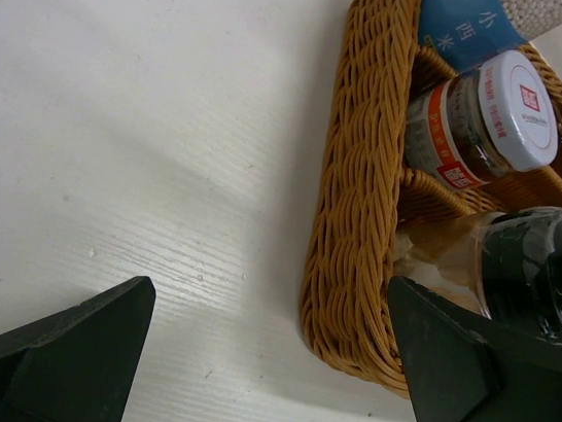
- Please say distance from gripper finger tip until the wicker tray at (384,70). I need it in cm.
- 15.0 centimetres
